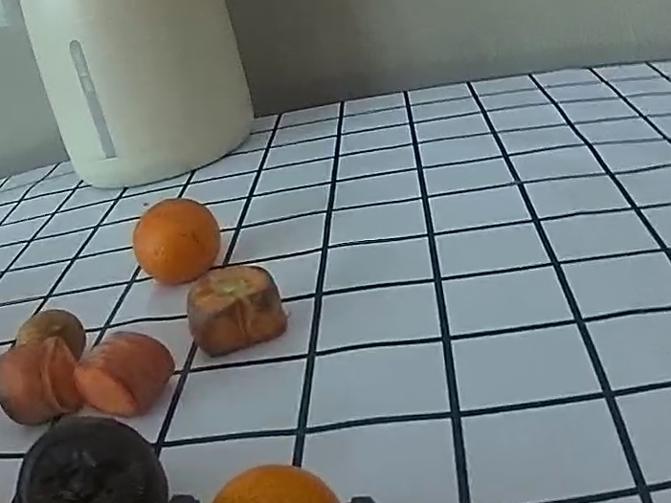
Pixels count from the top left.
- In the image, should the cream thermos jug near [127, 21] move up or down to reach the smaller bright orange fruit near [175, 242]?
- Down
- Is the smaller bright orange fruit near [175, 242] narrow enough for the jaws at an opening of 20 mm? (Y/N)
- N
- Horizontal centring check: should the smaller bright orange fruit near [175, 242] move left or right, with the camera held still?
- Right
